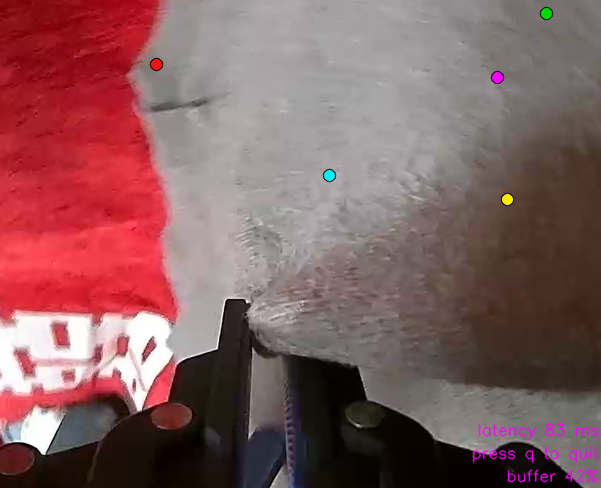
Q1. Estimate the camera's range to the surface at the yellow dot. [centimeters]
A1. 10.8cm

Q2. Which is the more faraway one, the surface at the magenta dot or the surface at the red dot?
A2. the surface at the red dot

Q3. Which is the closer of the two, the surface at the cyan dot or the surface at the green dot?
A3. the surface at the green dot

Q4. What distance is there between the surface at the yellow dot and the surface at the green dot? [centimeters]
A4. 4.2cm

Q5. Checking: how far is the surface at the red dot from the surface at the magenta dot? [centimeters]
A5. 14.0cm

